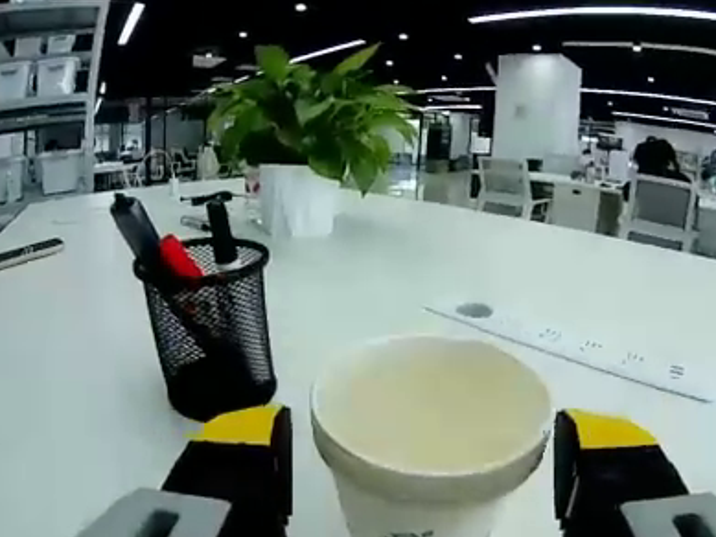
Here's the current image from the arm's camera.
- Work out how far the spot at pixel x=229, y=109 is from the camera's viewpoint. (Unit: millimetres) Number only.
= 612
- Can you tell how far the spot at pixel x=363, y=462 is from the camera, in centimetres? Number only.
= 8.8
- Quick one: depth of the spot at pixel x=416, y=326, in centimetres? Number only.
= 42.8
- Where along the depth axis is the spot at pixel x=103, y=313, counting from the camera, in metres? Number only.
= 0.434
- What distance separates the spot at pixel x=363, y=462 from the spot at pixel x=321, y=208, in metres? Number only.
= 0.644
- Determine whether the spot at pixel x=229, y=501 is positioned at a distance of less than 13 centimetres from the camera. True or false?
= true
